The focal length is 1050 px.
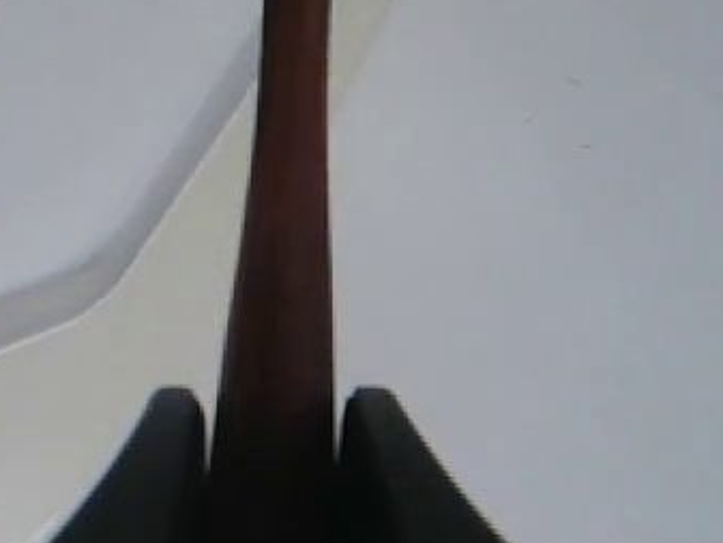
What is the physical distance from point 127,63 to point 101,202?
0.079 metres

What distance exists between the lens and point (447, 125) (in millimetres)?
545

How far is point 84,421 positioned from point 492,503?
0.247 meters

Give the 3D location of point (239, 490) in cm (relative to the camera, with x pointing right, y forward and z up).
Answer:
(-1.2, 10.2, -2.1)

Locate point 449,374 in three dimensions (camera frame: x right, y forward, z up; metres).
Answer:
(0.050, 0.628, -0.059)

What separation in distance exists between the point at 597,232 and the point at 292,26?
0.432 metres

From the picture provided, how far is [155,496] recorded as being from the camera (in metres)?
0.092

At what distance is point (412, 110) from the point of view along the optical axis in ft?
1.816

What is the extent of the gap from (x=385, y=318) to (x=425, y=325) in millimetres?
30

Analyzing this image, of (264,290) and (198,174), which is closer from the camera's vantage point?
(264,290)

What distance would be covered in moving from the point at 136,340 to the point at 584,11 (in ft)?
0.937

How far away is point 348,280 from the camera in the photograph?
64.3 centimetres

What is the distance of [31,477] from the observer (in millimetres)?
585

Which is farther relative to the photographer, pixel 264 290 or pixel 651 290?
pixel 651 290

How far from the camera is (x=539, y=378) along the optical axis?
0.590 m

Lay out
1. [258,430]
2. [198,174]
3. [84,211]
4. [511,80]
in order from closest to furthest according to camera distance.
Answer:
[258,430] → [84,211] → [198,174] → [511,80]

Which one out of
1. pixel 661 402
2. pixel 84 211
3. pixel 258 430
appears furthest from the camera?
pixel 661 402

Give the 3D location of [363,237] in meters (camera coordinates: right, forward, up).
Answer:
(0.001, 0.618, 0.020)

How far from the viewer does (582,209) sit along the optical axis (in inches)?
20.59

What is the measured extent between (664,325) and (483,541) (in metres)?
0.459

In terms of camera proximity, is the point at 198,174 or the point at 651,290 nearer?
the point at 198,174

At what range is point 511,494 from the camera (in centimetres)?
64.3

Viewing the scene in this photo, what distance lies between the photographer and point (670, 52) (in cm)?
46.0
